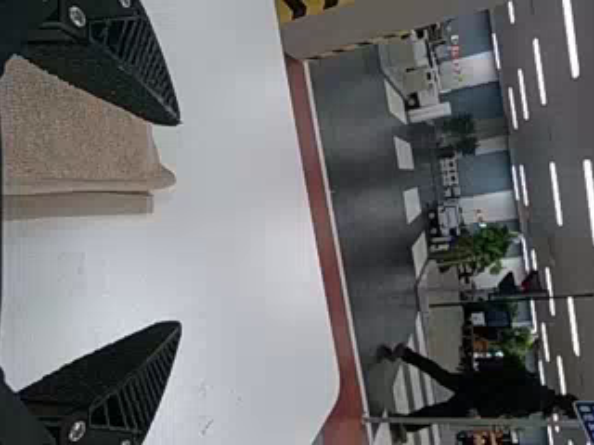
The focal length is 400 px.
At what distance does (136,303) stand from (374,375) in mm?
3722

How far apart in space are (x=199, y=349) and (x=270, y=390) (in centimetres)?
13.7

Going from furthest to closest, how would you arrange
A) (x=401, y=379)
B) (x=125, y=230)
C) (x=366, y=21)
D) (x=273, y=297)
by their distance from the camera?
(x=401, y=379) → (x=366, y=21) → (x=273, y=297) → (x=125, y=230)

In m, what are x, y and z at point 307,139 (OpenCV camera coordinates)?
(0.083, -0.621, 3.040)

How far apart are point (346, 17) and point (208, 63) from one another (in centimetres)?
214.2

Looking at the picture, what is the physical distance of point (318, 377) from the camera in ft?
1.960

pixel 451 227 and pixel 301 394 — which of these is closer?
pixel 301 394

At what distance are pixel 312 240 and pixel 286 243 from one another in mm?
93

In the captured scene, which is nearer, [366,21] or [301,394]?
[301,394]

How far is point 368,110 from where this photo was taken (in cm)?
511.5

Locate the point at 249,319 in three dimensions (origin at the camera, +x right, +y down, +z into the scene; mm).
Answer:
(-52, 109, 460)

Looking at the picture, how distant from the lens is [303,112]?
302.7cm

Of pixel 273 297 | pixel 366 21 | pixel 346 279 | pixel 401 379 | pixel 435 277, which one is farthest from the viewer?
pixel 435 277

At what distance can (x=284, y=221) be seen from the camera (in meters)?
0.569

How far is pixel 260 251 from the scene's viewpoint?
499mm

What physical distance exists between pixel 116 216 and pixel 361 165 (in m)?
4.140

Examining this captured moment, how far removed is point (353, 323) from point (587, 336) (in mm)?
5563

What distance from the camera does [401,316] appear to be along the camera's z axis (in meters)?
5.125

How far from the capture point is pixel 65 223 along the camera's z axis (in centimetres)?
28.7

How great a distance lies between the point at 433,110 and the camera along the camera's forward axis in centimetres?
853.8

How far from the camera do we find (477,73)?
1026.0 cm

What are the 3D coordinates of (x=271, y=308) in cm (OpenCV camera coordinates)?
(-3.0, 10.7, 50.5)

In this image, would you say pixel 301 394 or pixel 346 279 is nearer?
pixel 301 394
